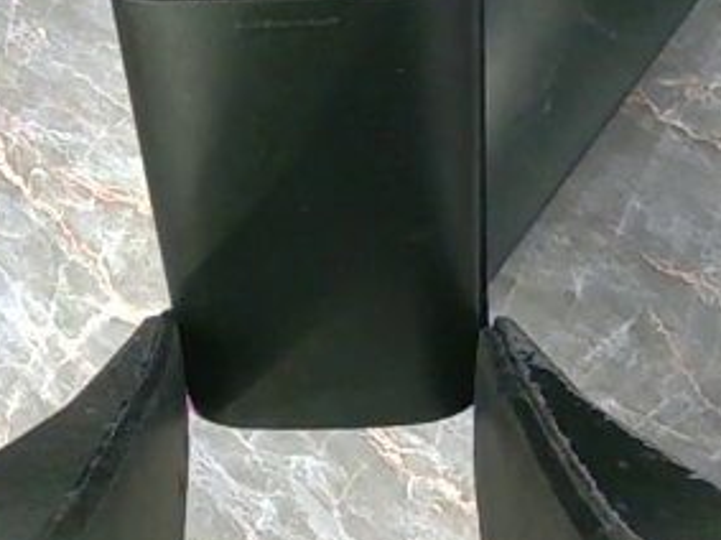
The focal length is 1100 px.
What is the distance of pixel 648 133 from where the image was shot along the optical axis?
212 millimetres

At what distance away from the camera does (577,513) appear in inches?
3.29

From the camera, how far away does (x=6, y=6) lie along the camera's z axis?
0.814 feet

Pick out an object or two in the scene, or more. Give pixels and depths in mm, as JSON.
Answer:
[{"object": "remote control", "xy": [291, 110], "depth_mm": 119}]

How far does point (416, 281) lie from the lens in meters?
0.131

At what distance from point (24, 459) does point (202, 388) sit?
0.145 ft

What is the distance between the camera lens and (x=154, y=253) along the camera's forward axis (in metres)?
0.245

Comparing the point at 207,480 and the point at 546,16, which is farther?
the point at 207,480

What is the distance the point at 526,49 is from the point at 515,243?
0.037 metres

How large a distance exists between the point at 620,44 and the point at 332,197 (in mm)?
96

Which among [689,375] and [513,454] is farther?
[689,375]

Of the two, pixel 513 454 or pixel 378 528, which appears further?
pixel 378 528

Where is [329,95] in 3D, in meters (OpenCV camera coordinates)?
(-0.003, -0.019, 0.118)

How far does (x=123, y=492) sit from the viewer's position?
0.093 m

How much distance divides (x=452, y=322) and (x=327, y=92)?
1.36 inches

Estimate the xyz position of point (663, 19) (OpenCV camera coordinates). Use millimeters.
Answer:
(55, -45, 197)

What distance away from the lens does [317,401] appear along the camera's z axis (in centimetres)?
14.0

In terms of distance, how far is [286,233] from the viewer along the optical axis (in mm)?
127
